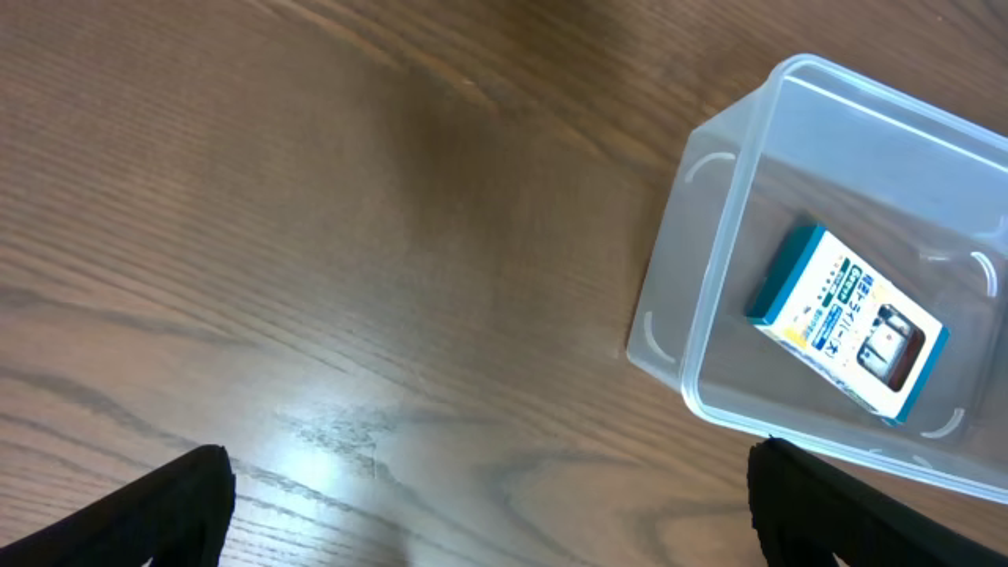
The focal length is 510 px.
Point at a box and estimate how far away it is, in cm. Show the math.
Location: (830, 309)
Opposite edges: (773, 265), (927, 379)
Apparent size = √((927 − 773)² + (379 − 265)²) = 192 px
True size ≈ 13.6 cm
Depth = focal length × true size / apparent size = 510 × 13.6 / 192 = 36.1 cm
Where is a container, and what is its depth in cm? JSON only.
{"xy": [830, 151], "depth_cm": 33.0}
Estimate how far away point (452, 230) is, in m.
0.310
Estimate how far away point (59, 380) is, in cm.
27.1
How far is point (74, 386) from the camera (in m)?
0.272
